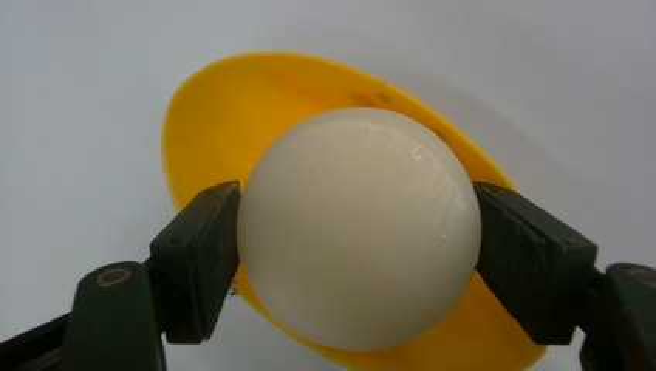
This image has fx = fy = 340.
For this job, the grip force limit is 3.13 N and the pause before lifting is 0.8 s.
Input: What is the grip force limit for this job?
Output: 3.13 N
Input: Find the depth of the white ball seen at [358, 228].
Output: 3.2 inches.
Input: Next: the yellow bowl seen at [225, 122] or the surface at [503, 65], which is closer to the camera?
Output: The yellow bowl seen at [225, 122].
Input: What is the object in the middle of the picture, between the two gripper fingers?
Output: It is a smooth white ball.
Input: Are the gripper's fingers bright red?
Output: No, they are black.
Input: Distance from the white ball seen at [358, 228] to the yellow bowl seen at [225, 122]?
Output: 2.6 inches.
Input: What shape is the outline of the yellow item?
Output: It has a rounded, elongated oval outline.
